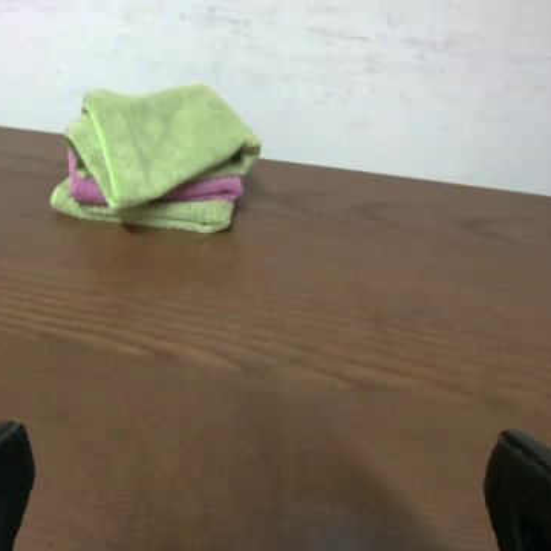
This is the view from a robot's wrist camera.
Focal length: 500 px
Q: How far must the arm move sideways so the gripper is aligned with the green cloth located at column 202, row 216? Roughly is fine. Tell me briefly.
A: Probably 5 centimeters left.
Q: In the direction the gripper is pointing, how far off is the green cloth located at column 202, row 216? Roughly is fine. Tell me briefly.
A: Around 37 centimeters forward.
